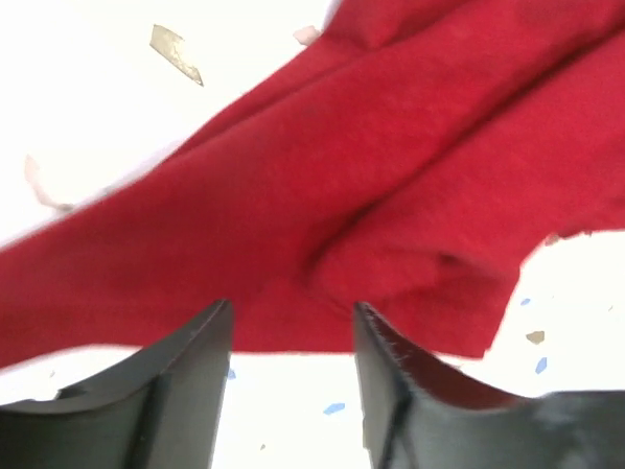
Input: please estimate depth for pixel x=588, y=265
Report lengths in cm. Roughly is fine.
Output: 25cm
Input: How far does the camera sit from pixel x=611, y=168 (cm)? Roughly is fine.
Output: 18cm
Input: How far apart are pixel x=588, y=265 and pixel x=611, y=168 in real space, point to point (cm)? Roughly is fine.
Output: 10cm
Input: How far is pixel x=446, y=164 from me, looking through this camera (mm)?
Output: 171mm
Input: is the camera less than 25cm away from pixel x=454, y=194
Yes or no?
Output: Yes
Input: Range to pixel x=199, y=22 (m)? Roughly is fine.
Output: 0.16m
